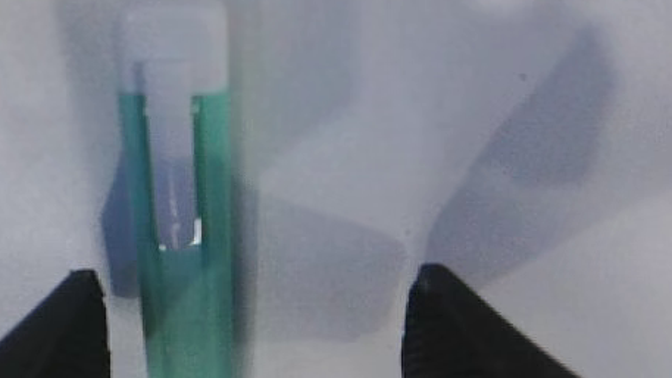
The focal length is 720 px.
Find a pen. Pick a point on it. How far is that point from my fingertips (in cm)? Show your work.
Where the fingertips would meet: at (249, 289), depth: about 12.1 cm
Pen: at (174, 27), depth: about 9.5 cm
Ahead = object depth - fingertip depth = 9.5 - 12.1 = -2.6 cm
Right of the fingertips: about -1.0 cm
Down from the fingertips: about -4.0 cm
Straight-line distance = sqrt(ahead^2 + right^2 + down^2) = sqrt((-2.6)^2 + (-1.0)^2 + (-4.0)^2) = 4.9 cm
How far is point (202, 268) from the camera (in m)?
0.112
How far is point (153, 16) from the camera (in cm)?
9.5
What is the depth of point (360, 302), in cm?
12.8
